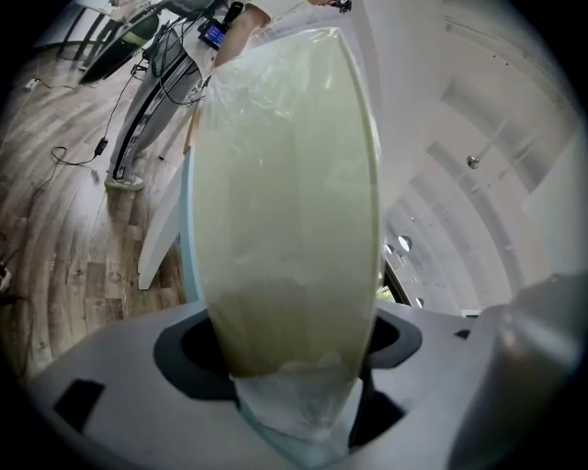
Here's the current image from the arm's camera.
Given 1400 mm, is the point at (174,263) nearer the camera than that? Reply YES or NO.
YES
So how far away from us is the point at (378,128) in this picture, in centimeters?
159.1
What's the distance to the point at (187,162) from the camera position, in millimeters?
218
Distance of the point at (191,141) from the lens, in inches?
9.2
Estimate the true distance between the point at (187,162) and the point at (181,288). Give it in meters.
0.788
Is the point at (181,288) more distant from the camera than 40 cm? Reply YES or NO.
YES
